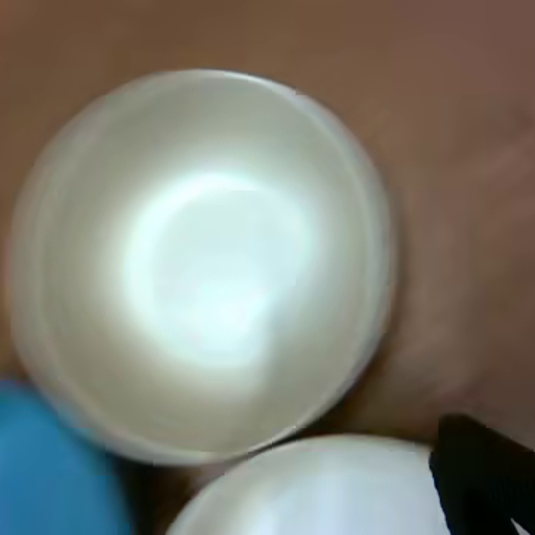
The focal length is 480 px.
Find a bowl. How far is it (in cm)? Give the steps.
Position in the image: (198, 281)
Edges: (200, 70), (200, 462)
Apparent span = 462 - 70 = 392 px
True span ≈ 22.4 cm
Distance = focal length * true span / apparent span = 480 * 22.4 / 392 = 27.4 cm
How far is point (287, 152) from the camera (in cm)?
26.2
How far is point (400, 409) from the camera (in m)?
0.229
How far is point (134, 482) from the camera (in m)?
0.273
